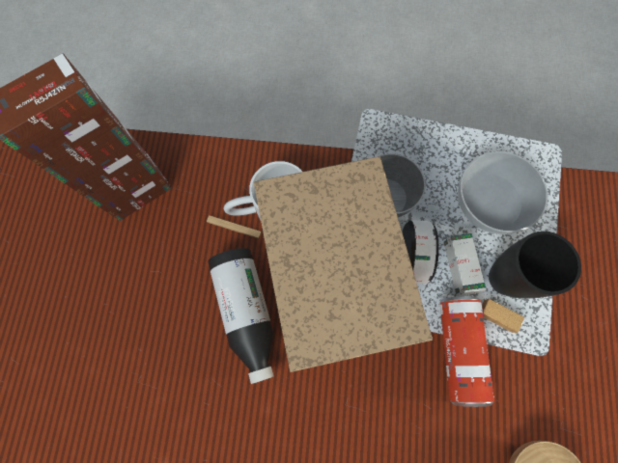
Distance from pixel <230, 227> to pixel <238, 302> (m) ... 0.132 m
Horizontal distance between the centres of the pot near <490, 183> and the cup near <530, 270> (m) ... 0.116 m
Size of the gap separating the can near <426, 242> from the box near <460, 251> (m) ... 0.030 m
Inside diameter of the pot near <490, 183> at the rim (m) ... 0.116 m
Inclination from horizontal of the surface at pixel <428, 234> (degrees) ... 19 degrees
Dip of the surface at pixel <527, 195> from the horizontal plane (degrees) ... 64 degrees
